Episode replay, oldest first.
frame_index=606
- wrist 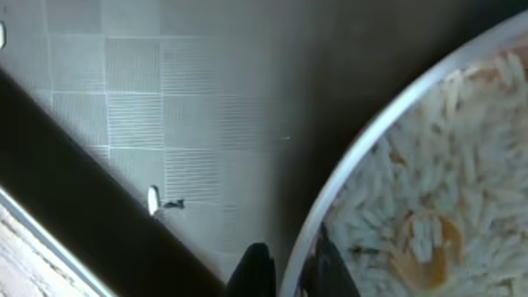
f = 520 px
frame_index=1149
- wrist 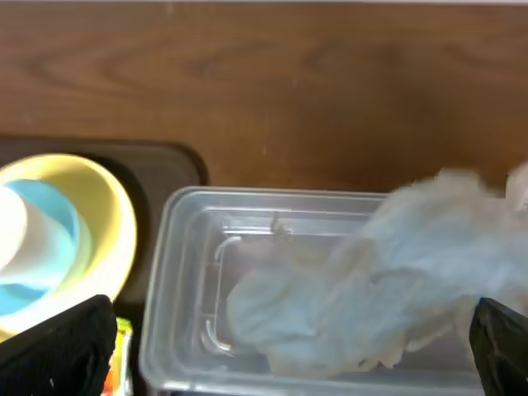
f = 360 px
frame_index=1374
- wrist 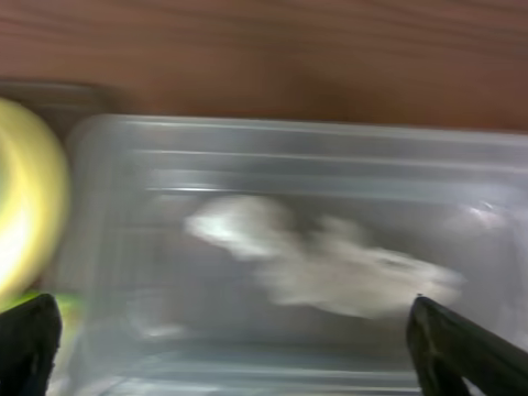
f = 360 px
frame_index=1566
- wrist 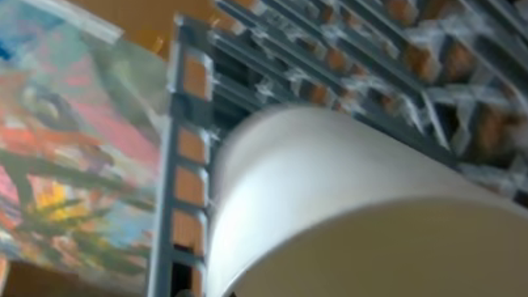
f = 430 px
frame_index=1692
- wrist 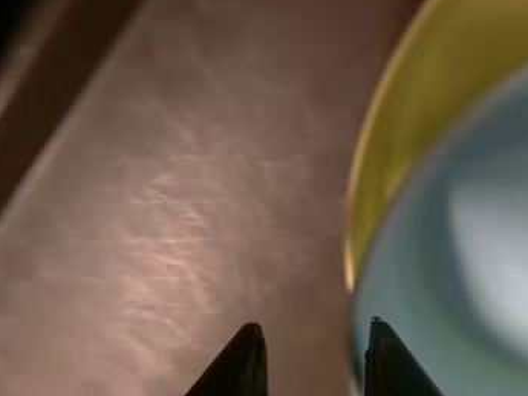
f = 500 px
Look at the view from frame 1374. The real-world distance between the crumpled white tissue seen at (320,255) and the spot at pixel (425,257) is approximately 8.3 centimeters.
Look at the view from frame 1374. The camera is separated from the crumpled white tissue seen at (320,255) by 28.2 centimeters.
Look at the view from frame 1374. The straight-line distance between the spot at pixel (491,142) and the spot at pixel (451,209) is 11.0 centimeters.
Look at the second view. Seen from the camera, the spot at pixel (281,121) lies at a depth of 39.6 centimeters.
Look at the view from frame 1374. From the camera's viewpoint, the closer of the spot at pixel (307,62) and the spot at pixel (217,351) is the spot at pixel (217,351).
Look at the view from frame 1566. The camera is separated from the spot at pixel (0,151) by 89.1 centimeters.
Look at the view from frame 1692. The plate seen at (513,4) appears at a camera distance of 10.7 centimeters.
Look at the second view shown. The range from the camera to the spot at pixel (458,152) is 36.7 centimeters.
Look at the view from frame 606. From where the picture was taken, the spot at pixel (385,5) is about 10.4 centimeters away.
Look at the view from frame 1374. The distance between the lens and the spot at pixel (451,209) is 30.3 centimeters.
